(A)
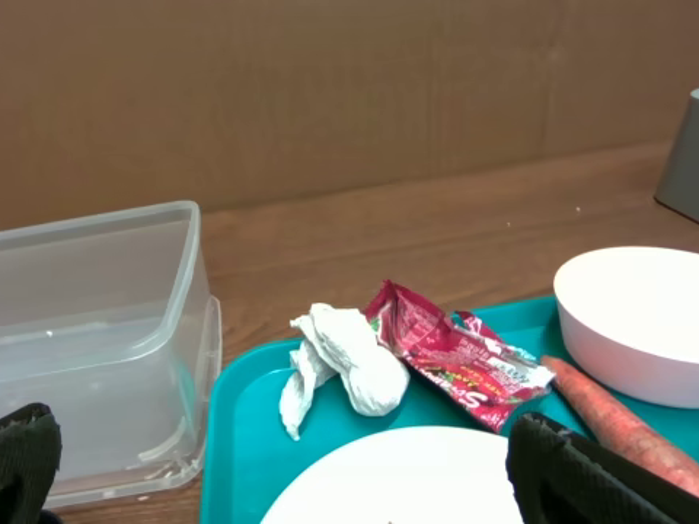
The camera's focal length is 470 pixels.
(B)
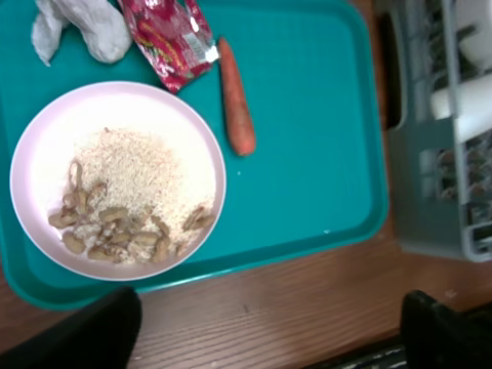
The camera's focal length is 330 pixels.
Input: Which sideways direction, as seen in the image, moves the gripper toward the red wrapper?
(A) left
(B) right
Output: A
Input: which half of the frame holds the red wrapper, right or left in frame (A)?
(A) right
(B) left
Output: A
